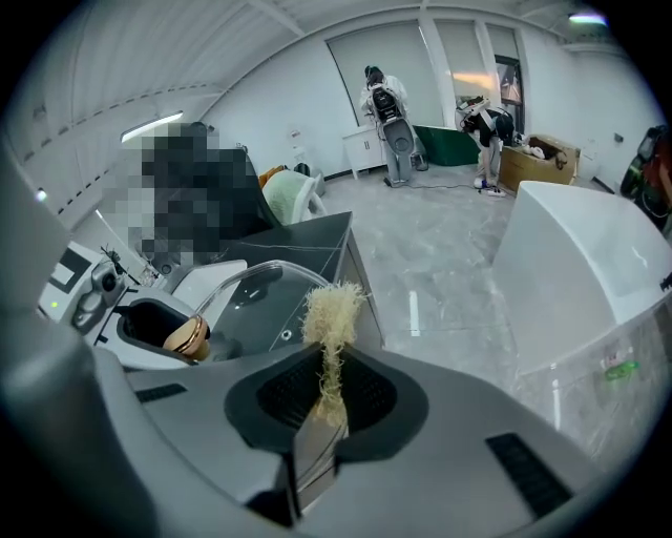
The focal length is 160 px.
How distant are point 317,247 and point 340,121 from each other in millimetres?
3127

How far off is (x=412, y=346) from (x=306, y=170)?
9.640 ft

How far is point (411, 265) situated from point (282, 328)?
1065mm

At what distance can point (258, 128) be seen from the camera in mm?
2341

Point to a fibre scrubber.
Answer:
(334, 310)

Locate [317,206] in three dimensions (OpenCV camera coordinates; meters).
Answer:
(-0.108, -0.362, 0.952)

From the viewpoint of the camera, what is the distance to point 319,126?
2282 mm

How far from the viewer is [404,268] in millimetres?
1051

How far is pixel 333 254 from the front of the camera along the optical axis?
0.734ft

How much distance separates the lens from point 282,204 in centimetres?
81.1

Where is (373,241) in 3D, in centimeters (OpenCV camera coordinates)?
(33.4, -20.3, 134.9)

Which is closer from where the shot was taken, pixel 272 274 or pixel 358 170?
pixel 272 274

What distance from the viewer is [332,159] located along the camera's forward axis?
2.676 metres

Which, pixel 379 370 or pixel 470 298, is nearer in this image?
pixel 379 370

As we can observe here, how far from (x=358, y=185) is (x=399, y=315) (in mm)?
2131

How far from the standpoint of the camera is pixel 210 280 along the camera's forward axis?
0.344 metres

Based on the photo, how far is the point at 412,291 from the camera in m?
0.918

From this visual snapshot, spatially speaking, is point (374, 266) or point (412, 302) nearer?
point (412, 302)
